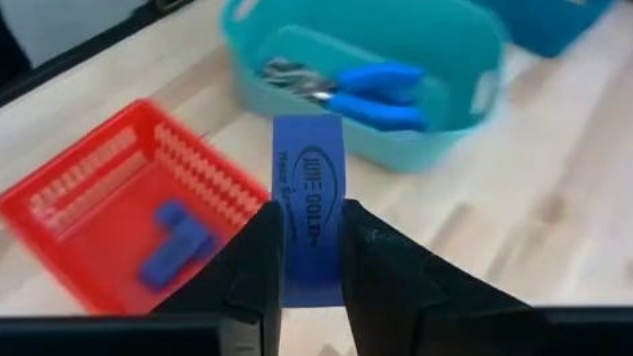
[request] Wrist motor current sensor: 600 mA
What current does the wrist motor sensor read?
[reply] 600 mA
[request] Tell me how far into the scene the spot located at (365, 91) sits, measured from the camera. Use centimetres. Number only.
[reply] 35.4
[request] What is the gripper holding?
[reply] A blue block with printed text
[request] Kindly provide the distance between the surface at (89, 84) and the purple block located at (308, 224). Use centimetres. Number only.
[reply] 32.2
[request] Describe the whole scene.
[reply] A black gripper holds a blue rectangular block above a light wooden surface. A red basket with blue pieces inside is on the left, and a teal basket holding a blue-handled tool and some metal items is behind. Part of another blue container shows at the top right.
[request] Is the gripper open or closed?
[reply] The gripper is closed around an object.
